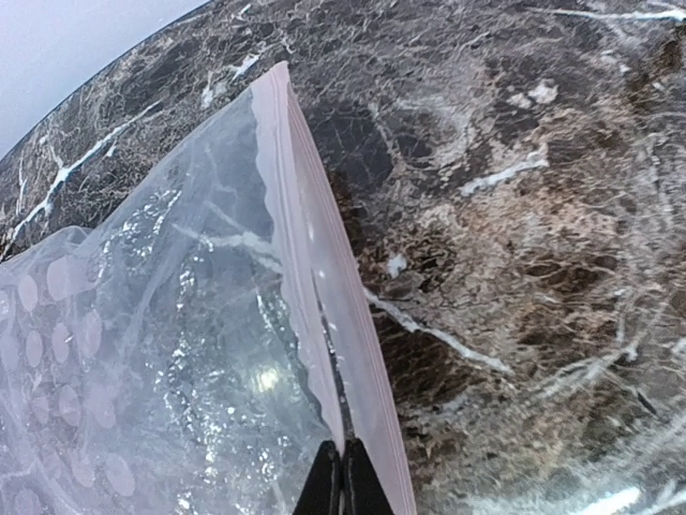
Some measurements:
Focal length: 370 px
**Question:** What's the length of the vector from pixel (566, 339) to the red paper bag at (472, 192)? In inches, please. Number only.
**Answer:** No red paper bag in view

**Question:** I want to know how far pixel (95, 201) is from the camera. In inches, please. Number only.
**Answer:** 7.8

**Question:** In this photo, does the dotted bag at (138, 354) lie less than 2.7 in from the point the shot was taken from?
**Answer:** No

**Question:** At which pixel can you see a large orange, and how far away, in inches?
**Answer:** Not in the image

